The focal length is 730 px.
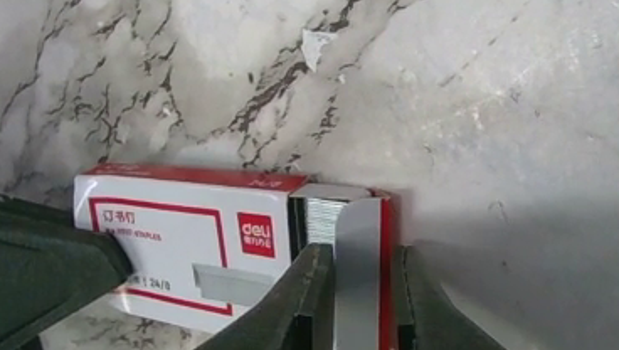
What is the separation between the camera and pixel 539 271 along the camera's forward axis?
0.135 m

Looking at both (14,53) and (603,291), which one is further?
(14,53)

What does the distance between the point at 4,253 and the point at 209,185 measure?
0.192 feet

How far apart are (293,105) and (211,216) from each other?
0.033 metres

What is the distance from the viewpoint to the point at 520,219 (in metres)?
0.135

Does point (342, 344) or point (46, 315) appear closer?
point (342, 344)

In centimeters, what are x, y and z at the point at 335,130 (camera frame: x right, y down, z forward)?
(0.6, -1.0, 16.2)

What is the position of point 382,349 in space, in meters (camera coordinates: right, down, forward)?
(0.016, 0.038, 0.158)

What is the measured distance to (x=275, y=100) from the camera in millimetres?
173

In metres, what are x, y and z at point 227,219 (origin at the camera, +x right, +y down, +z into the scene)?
(-0.018, 0.010, 0.173)

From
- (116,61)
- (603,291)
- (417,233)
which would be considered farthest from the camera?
(116,61)

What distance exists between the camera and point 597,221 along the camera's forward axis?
125mm

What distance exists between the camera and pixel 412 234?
0.153 metres

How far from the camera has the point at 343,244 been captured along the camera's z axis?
154 mm

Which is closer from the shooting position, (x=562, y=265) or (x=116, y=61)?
(x=562, y=265)

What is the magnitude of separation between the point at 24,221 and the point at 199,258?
47 millimetres

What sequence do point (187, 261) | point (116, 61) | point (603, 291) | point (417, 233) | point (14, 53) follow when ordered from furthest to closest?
point (14, 53) → point (116, 61) → point (187, 261) → point (417, 233) → point (603, 291)

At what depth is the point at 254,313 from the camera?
0.107 m

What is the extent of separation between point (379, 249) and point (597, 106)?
54mm

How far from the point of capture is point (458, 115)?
5.51 inches

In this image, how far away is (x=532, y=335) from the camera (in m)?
0.138

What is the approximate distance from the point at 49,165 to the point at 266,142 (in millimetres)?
102

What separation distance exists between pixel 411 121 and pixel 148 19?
87mm
